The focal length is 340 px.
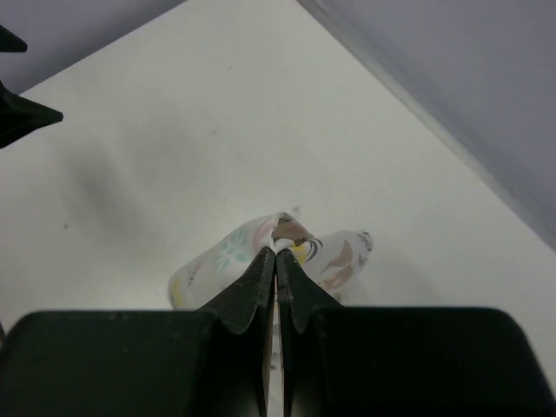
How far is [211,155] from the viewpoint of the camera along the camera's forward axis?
0.573m

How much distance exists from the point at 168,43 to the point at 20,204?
0.395 meters

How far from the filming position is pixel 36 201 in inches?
21.79

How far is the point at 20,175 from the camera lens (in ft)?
1.875

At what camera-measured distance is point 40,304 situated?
0.494 metres

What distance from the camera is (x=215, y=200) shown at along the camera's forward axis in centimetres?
54.4

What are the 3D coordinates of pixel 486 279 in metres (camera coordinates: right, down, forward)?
(0.305, 0.104, 0.488)

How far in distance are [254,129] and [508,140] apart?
374mm

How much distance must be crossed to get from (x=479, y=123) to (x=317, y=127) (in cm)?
24.2

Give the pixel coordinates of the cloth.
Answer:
(334, 256)

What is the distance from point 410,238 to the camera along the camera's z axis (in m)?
0.513

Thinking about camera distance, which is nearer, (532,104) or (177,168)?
(532,104)

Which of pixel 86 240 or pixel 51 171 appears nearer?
pixel 86 240

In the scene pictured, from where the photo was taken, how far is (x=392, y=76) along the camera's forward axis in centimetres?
57.1

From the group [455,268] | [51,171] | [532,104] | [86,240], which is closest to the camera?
[532,104]

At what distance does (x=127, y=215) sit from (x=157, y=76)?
27.7 cm

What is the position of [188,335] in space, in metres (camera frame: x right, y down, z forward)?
(-0.008, 0.012, 0.033)

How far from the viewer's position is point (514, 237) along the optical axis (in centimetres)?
50.9
